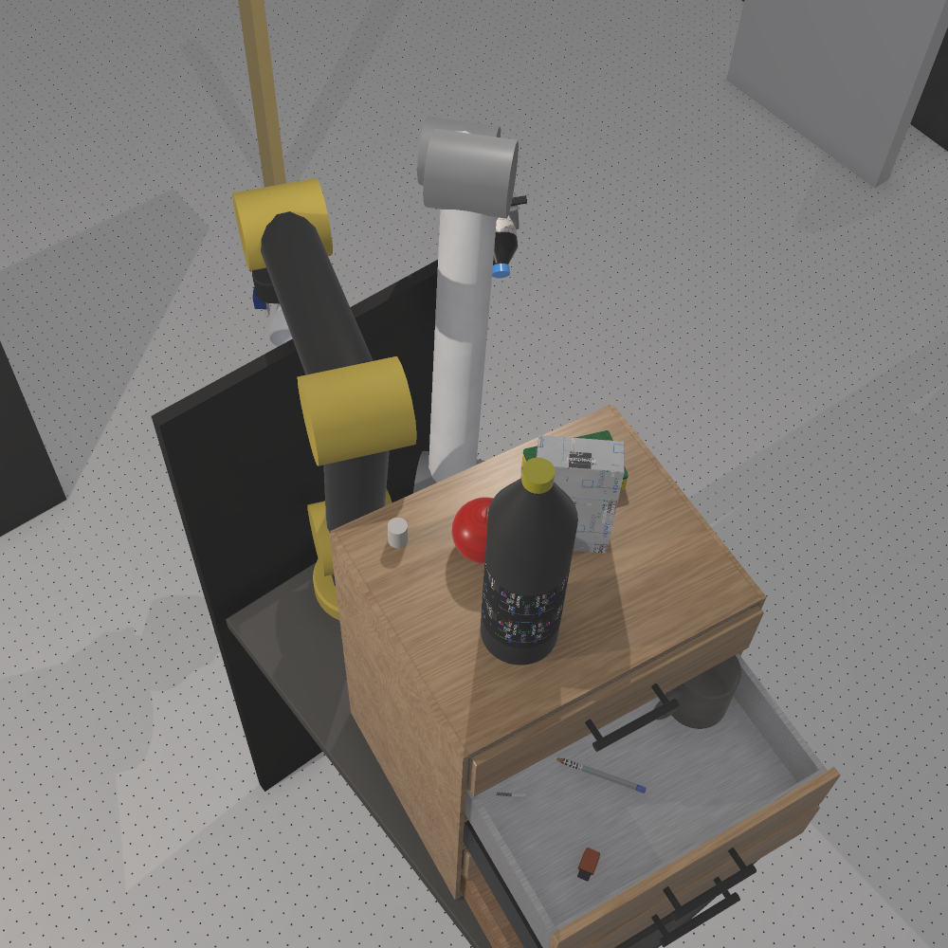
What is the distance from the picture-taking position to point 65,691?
273.2 cm

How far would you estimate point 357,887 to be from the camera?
2.510 metres

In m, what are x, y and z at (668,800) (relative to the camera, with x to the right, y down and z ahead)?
(0.233, 0.391, 1.520)

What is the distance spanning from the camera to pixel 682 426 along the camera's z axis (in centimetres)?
319.4

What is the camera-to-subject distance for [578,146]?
3.787 metres

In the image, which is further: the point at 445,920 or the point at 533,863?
the point at 445,920

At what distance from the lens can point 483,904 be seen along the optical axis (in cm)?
166.6

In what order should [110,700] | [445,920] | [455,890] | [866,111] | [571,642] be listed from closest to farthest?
[571,642] → [455,890] → [445,920] → [110,700] → [866,111]

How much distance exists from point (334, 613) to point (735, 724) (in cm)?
68.1

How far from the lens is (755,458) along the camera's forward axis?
10.311 feet

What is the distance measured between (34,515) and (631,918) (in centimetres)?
198.8

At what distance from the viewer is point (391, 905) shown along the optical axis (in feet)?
8.175

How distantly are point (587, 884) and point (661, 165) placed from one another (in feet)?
8.889

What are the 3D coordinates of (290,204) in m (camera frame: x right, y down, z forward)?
(-0.251, -0.370, 1.739)

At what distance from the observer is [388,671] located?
151.1cm

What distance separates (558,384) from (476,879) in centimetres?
171.3

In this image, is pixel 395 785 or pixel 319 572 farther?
pixel 319 572
